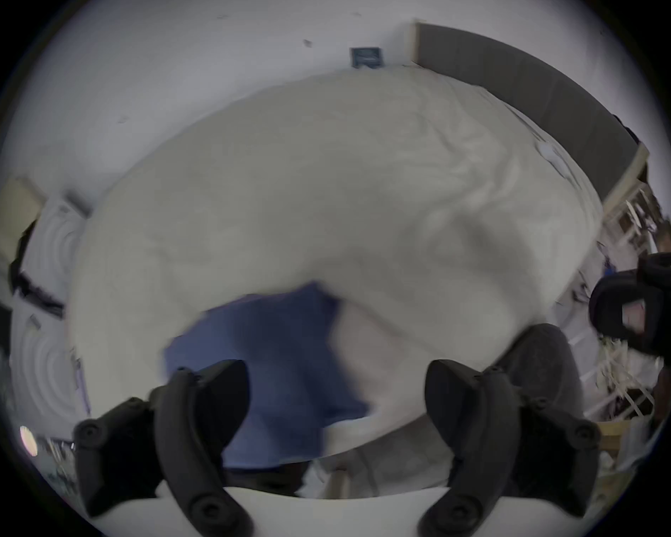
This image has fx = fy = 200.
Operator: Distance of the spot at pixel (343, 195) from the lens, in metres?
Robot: 0.314 metres
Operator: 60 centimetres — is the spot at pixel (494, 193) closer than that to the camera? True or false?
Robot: True
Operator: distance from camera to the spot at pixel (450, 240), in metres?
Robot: 0.268 metres
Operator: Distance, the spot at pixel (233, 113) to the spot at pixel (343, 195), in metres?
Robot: 0.725 metres
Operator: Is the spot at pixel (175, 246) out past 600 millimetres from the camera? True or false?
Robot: False
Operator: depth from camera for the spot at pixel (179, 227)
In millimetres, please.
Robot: 327 millimetres
